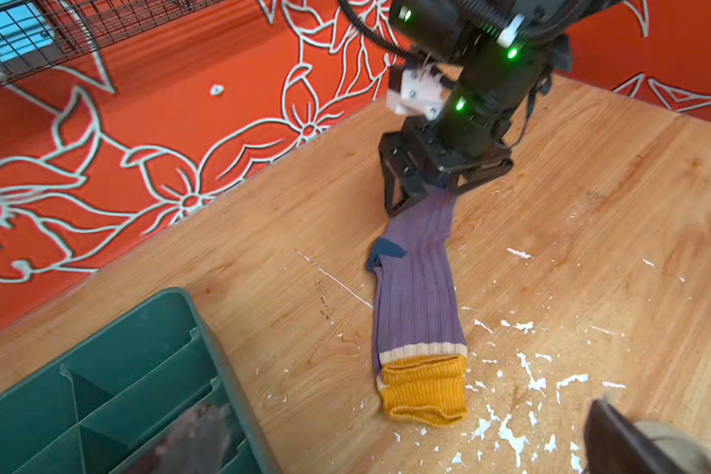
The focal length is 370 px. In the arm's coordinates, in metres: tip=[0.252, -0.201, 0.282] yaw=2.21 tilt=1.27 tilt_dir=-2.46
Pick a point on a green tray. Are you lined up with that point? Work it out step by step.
Green tray: pixel (151, 379)
Going straight down, the gripper lands: below the image
Error right in the image ≈ -0.257 m
Error up in the image ≈ 0.115 m
Image right, in the arm's axes = (cos(yaw), sin(yaw)) = (cos(2.21), sin(2.21)) = (-0.597, 0.803)
Image up, in the arm's axes = (-sin(yaw), cos(yaw)) = (-0.803, -0.597)
Move = error right × image right + error up × image up = -0.257 × (-0.597, 0.803) + 0.115 × (-0.803, -0.597) = (0.061, -0.275) m
Goal = tip + move = (0.252, -0.201) + (0.061, -0.275) = (0.313, -0.476) m
Length of the move = √(0.061² + (-0.275)²) = 0.282 m
Lined up (within 0.02 m)? 0.282 ≥ 0.02, so no
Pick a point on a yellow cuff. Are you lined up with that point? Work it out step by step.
Yellow cuff: pixel (423, 381)
Going straight down, the gripper lands: below the image
Error right in the image ≈ -0.009 m
Error up in the image ≈ 0.117 m
Image right, in the arm's axes = (cos(yaw), sin(yaw)) = (cos(2.21), sin(2.21)) = (-0.597, 0.803)
Image up, in the arm's axes = (-sin(yaw), cos(yaw)) = (-0.803, -0.597)
Move = error right × image right + error up × image up = -0.009 × (-0.597, 0.803) + 0.117 × (-0.803, -0.597) = (-0.089, -0.077) m
Goal = tip + move = (0.252, -0.201) + (-0.089, -0.077) = (0.163, -0.278) m
Length of the move = √((-0.089)² + (-0.077)²) = 0.118 m
Lined up (within 0.02 m)? 0.118 ≥ 0.02, so no
